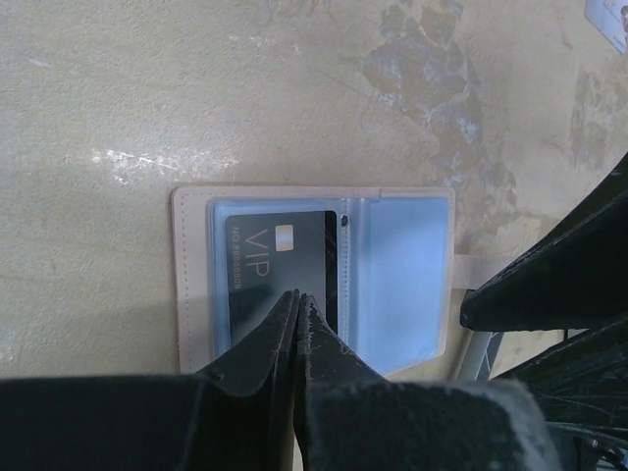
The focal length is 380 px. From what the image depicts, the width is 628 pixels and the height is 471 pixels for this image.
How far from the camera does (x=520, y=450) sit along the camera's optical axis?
0.095 feet

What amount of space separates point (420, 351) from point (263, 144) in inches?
5.84

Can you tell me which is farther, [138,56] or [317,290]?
[317,290]

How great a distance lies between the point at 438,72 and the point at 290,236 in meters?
0.137

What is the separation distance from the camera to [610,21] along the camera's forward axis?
1.097 ft

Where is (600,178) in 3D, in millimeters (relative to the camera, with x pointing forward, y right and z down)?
(354, 262, -57)

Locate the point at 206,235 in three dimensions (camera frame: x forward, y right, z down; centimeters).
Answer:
(15.3, -4.6, -0.2)

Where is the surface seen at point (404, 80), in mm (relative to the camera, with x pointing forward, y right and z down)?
(206, 46, -85)

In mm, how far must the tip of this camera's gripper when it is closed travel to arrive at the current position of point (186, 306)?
45

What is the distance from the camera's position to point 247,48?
0.156 metres

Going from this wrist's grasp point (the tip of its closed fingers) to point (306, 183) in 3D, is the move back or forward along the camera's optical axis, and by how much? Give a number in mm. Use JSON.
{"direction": "forward", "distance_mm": 30}

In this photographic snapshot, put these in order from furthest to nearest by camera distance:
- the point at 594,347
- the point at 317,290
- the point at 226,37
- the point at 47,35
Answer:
the point at 317,290, the point at 226,37, the point at 47,35, the point at 594,347

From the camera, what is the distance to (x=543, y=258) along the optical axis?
0.432 feet

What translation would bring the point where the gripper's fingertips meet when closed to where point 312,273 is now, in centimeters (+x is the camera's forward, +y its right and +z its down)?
(2.4, 0.5, -0.9)

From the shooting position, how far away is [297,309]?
123mm

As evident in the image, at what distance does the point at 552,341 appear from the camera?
0.335 m

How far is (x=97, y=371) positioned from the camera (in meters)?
0.136

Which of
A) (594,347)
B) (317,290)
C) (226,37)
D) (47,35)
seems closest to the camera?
(594,347)

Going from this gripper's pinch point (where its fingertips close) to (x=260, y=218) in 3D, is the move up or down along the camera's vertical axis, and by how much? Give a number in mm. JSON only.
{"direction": "up", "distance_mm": 33}

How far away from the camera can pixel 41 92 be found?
0.394 ft

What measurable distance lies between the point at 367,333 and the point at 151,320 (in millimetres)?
104

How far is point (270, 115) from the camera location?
164 millimetres

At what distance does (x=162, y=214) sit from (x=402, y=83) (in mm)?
142

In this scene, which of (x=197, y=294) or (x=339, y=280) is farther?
(x=339, y=280)

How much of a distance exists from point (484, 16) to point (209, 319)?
242 mm
